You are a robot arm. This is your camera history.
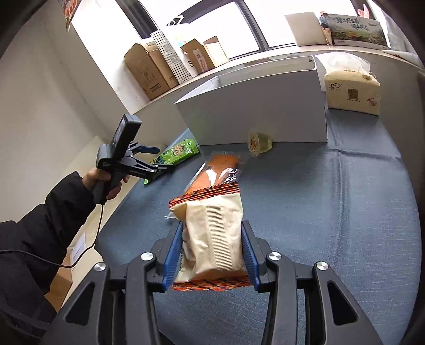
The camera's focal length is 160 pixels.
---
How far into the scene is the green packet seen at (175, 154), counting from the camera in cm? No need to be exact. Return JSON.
{"value_cm": 38}
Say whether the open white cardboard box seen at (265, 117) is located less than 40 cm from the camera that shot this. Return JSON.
{"value": true}
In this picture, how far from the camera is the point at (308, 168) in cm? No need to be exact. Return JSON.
{"value_cm": 20}
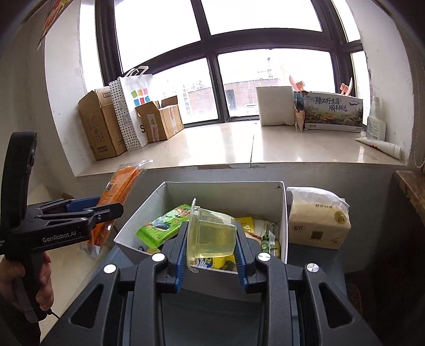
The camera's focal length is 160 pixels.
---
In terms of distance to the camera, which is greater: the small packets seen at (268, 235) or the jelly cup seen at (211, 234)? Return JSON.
{"value": "small packets"}
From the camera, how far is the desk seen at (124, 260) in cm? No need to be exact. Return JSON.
{"value_cm": 35}
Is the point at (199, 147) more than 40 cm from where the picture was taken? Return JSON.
{"value": true}
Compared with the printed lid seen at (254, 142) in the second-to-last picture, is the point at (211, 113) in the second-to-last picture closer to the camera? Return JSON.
{"value": false}
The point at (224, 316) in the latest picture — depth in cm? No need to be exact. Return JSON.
{"value_cm": 21}
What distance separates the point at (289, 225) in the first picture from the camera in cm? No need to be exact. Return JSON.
{"value_cm": 16}
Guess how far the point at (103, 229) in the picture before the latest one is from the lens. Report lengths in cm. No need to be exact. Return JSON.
{"value_cm": 33}
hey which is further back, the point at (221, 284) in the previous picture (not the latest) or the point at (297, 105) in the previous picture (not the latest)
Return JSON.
{"value": "point at (297, 105) in the previous picture (not the latest)"}
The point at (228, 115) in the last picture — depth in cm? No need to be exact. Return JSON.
{"value_cm": 88}
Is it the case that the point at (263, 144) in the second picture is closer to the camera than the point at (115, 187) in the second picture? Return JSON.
{"value": false}
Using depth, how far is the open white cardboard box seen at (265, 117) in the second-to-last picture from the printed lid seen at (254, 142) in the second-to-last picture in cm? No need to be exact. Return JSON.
{"value_cm": 5}
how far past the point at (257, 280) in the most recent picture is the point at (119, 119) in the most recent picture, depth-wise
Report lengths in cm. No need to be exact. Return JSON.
{"value_cm": 65}
